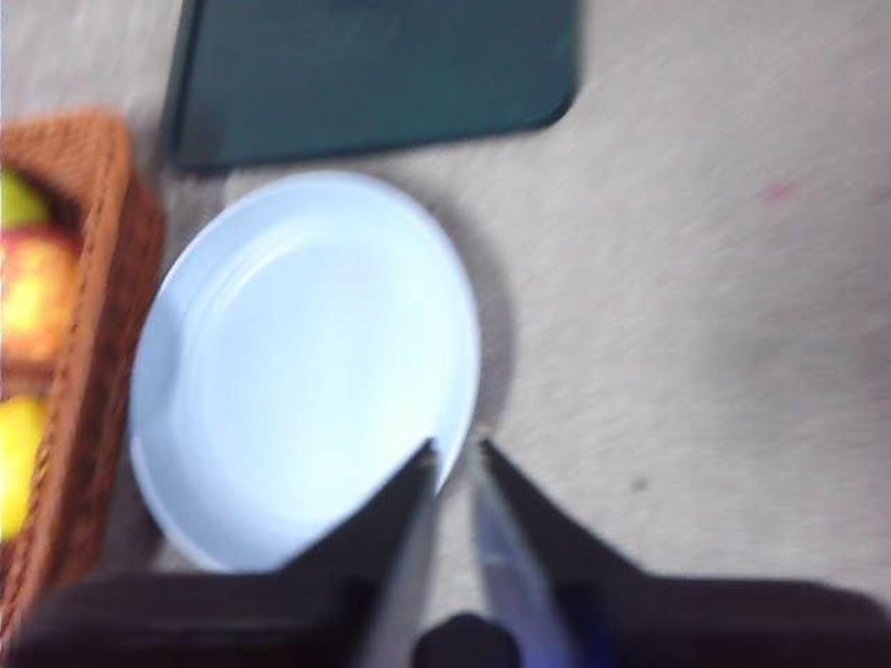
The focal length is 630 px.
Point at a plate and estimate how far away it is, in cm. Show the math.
Location: (311, 340)
Endpoints: (131, 446), (467, 278)
Size in pixels = √((467 − 131)² + (446 − 278)²) = 376 px
True size ≈ 19.0 cm
Depth = focal length × true size ÷ size in pixels = 630 × 19.0 ÷ 376 = 31.8 cm
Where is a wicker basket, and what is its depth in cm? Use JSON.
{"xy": [75, 153], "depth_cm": 36.5}
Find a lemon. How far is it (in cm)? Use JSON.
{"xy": [22, 414], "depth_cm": 32.2}
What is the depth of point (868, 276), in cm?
24.0
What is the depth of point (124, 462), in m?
0.355
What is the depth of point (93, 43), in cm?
46.0
